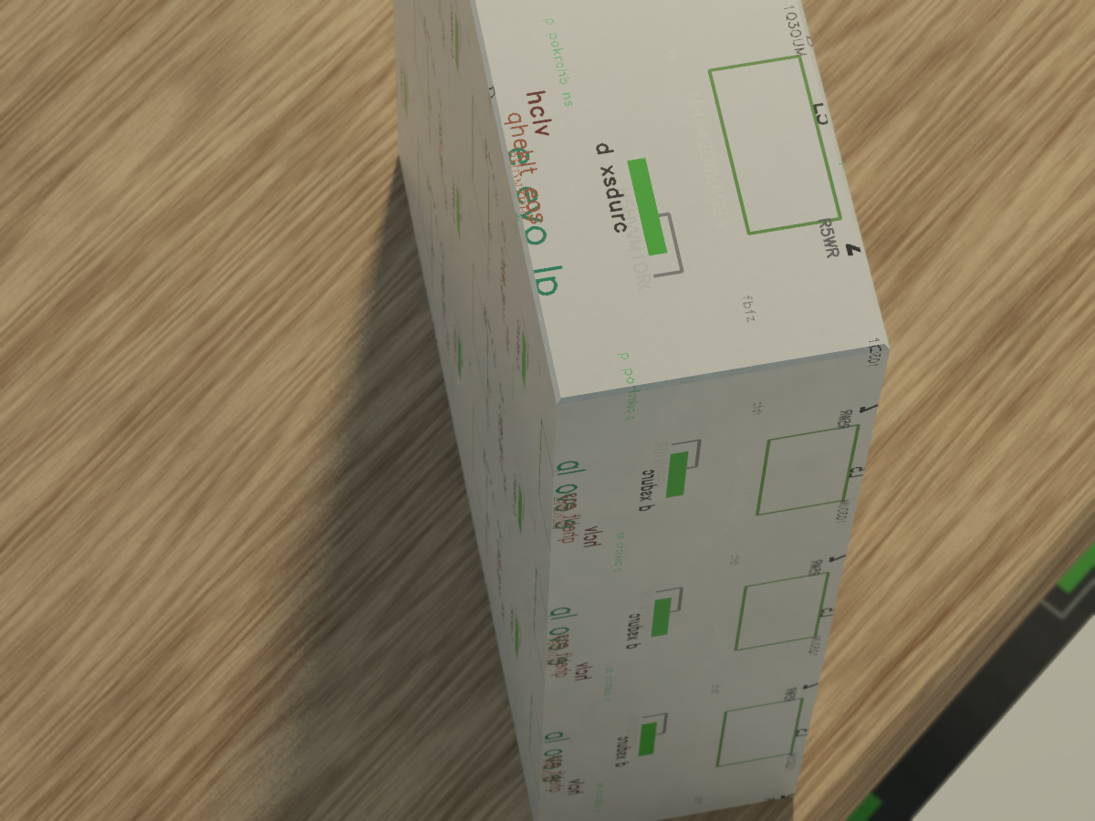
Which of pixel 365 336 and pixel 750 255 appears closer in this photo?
pixel 750 255

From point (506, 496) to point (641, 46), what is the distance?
12.4 cm

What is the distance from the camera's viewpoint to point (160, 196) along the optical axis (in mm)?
876

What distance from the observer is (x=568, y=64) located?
2.133 feet

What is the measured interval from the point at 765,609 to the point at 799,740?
7.4cm

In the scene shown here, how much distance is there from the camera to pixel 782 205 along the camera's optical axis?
64.0cm

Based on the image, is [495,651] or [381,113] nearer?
[495,651]

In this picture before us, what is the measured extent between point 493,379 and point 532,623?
0.046 metres

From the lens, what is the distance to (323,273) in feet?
2.849

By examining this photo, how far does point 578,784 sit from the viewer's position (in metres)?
0.786

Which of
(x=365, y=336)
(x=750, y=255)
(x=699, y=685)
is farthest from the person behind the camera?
(x=365, y=336)

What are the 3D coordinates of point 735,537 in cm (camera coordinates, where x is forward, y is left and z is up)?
(68.7, -3.2, -2.2)

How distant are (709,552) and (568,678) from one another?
0.177ft

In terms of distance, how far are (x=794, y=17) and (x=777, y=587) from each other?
0.368ft

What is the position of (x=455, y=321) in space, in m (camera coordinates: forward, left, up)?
(0.799, 0.018, 0.018)

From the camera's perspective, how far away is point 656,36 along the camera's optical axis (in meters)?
0.653

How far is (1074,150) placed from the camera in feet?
2.902

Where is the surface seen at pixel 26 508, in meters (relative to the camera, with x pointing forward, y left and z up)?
(0.843, 0.110, -0.021)

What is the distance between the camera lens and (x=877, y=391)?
644mm

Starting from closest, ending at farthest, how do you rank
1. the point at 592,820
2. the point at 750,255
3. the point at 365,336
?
1. the point at 750,255
2. the point at 592,820
3. the point at 365,336

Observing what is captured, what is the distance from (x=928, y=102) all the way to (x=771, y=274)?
264 mm

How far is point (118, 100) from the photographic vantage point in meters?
0.886
